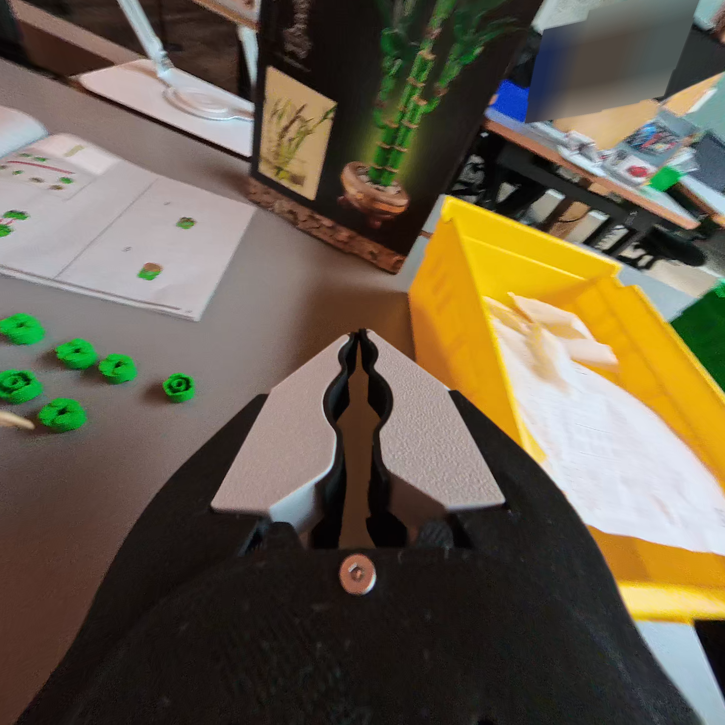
- I want to know how far the table @ (298,298) is from the camera. Give it in inches. Round it.
- Maybe 11 inches.
- Estimate how far from the lens the green round bricks @ (76,353) is. Give it in inches. Round it.
- 7 inches.
- Could you estimate how far the yellow bin @ (443,298) is from the camera (inches)? Round it.
- Around 10 inches.
- Which object lies further away from the lens, pixel (248,483) or the open manual @ (129,235)?
- The open manual @ (129,235) is farther.
- How far does the camera sit from pixel (458,14) (inches)? Round it.
- Around 8 inches.
- Could you estimate how far pixel (73,341) is from the camera (inches)? Round it.
- That's 7 inches.
- Ranking pixel (207,423) and pixel (459,455) by distance from the camera, which comes out farther?
- Pixel (207,423) sits farther back.
